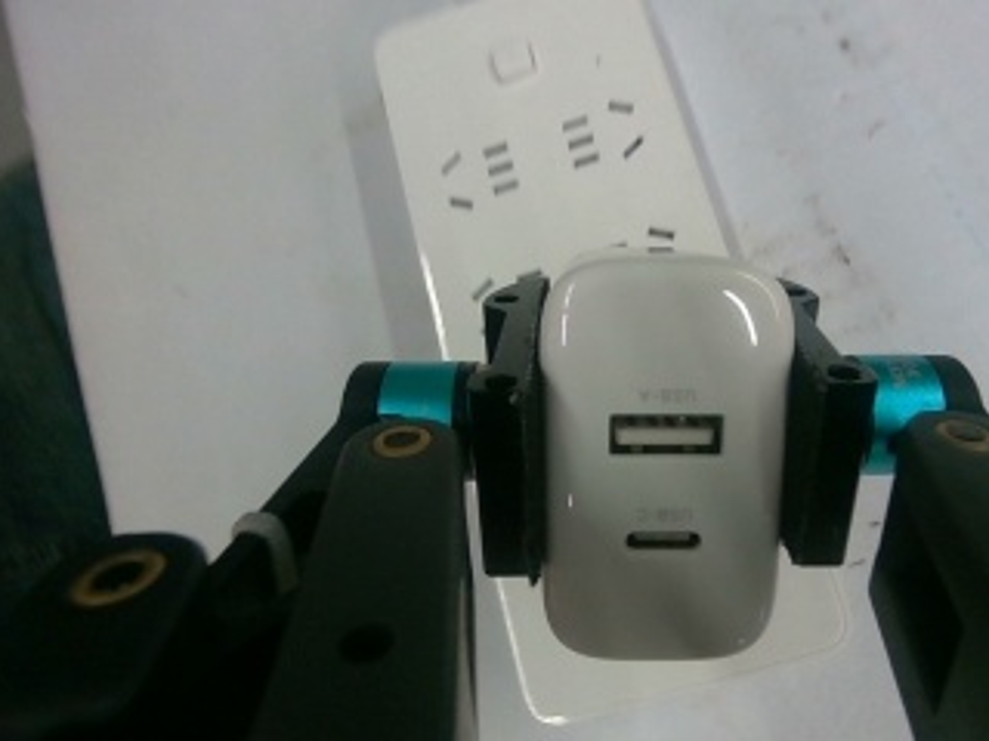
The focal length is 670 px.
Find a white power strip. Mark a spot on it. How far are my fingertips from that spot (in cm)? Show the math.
Where the fingertips would meet: pixel (642, 409), depth ≈ 11.2 cm
White power strip: pixel (551, 168), depth ≈ 20.0 cm
Forward = object depth - fingertip depth = 20.0 - 11.2 = 8.8 cm
Right of the fingertips ≈ -2.0 cm
Down from the fingertips ≈ -6.7 cm
Distance = √(forward² + right² + down²) = √(8.8² + (-2.0)² + (-6.7)²) = 11.2 cm
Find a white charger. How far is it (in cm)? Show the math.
Position in the image: (666, 325)
Opposite edges: (667, 254), (667, 656)
Span in pixels = 656 - 254 = 402 px
Real span ≈ 5.8 cm
Depth = focal length × real span / span in pixels = 670 × 5.8 / 402 = 9.7 cm
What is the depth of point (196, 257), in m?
0.25
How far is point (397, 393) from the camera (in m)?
0.09
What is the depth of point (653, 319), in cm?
8.9
